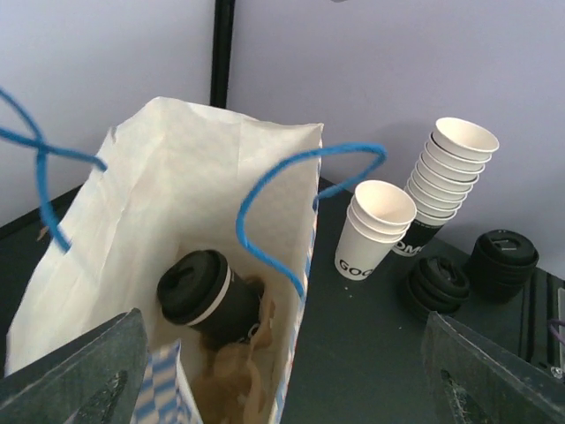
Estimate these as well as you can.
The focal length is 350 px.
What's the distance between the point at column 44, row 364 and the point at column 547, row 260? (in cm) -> Estimated: 78.1 cm.
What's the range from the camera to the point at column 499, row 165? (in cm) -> It's roughly 58.8 cm from the lens.
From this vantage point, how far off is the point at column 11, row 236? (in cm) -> Around 49.1 cm.
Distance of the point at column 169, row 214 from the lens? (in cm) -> Approximately 39.0 cm.
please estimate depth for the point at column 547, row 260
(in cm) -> 63.2 cm, roughly.
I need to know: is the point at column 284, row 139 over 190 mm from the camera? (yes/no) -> Yes.
